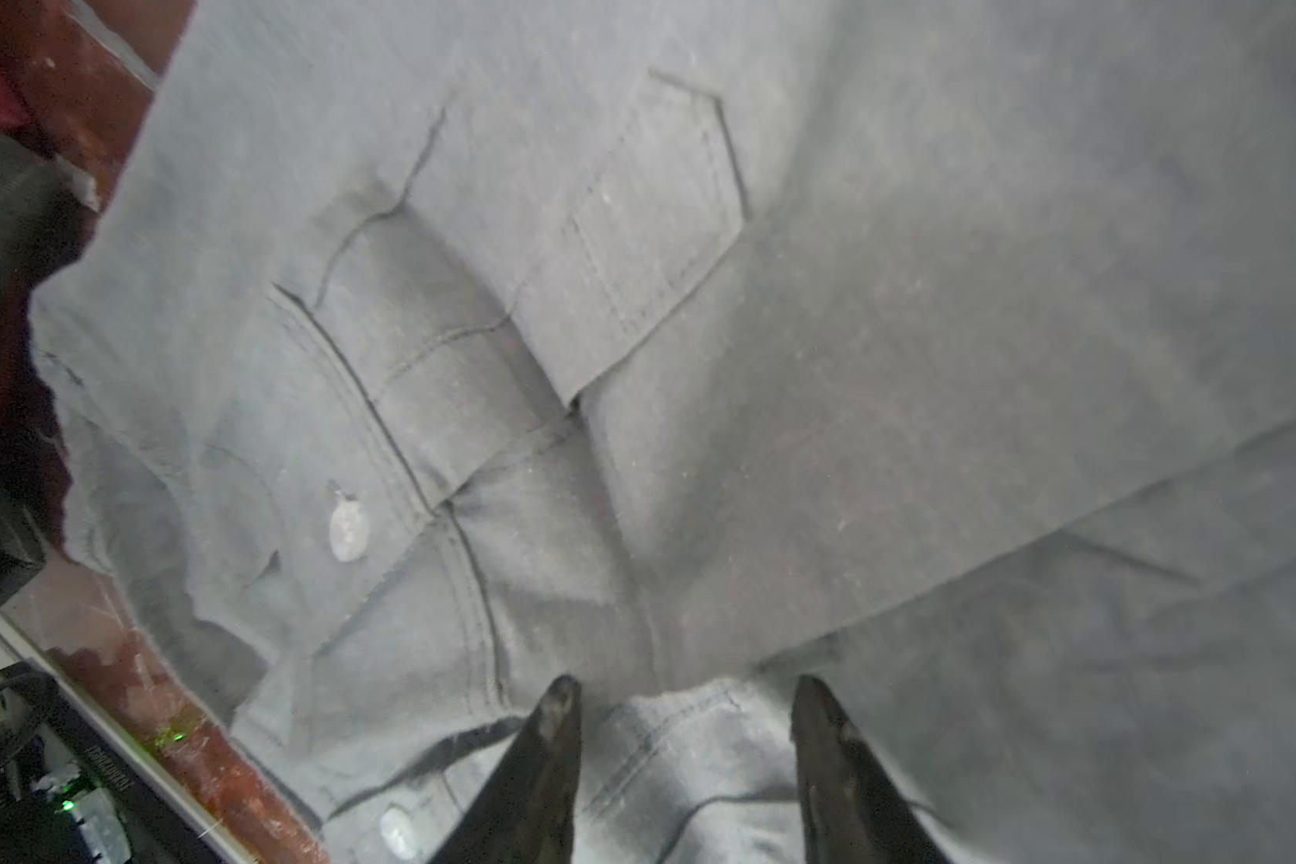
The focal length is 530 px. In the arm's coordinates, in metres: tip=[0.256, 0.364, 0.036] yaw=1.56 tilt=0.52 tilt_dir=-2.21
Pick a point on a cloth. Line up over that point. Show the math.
Cloth: at (635, 292)
Going straight down, the gripper lands at: (701, 658)
Offset right in the image ~ -0.015 m
Offset up in the image ~ 0.068 m
Image right, in the arm's axes = (cos(yaw), sin(yaw)) = (cos(1.56), sin(1.56)) = (0.011, 1.000)
Image up, in the arm's axes = (-sin(yaw), cos(yaw)) = (-1.000, 0.011)
Move = offset right * image right + offset up * image up = -0.015 * (0.011, 1.000) + 0.068 * (-1.000, 0.011) = (-0.068, -0.014) m
New position = tip + move = (0.256, 0.364) + (-0.068, -0.014) = (0.188, 0.350) m
Distance to move = sqrt((-0.068)**2 + (-0.014)**2) = 0.069 m
Lined up to begin with (within 0.02 m)? 0.069 >= 0.02, so no
